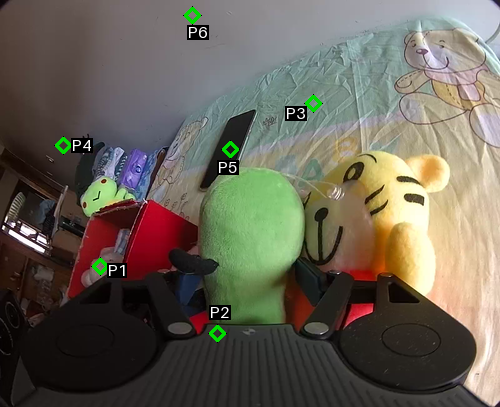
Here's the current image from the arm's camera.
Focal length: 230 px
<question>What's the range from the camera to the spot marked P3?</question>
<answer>About 0.319 metres.</answer>
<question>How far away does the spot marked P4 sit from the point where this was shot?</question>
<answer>About 1.037 metres.</answer>
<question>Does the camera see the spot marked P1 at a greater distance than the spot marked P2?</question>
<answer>Yep.</answer>
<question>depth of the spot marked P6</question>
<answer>About 0.360 metres.</answer>
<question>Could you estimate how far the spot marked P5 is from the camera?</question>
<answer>About 0.389 metres.</answer>
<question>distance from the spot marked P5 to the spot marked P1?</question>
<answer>About 0.279 metres.</answer>
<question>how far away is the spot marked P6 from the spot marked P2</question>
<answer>About 0.538 metres.</answer>
